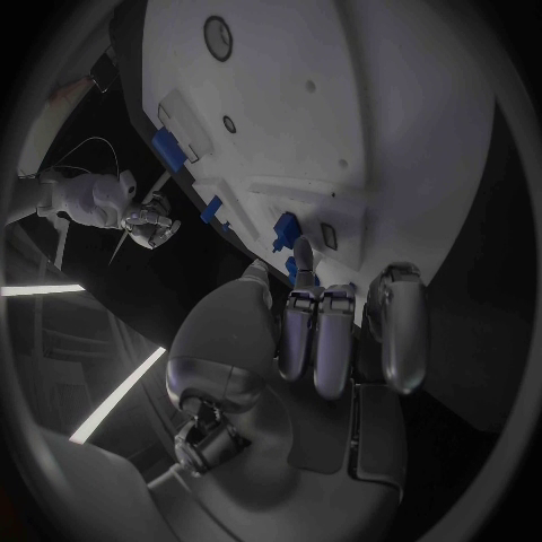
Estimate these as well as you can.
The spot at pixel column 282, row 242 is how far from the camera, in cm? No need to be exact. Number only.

14

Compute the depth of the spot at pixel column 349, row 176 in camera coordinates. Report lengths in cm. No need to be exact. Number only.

6

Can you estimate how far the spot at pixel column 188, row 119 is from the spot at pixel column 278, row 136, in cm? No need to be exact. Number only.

12

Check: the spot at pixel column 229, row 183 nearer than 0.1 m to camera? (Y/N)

N

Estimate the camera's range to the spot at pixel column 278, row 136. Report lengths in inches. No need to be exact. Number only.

3

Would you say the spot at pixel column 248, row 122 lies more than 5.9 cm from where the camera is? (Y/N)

Y

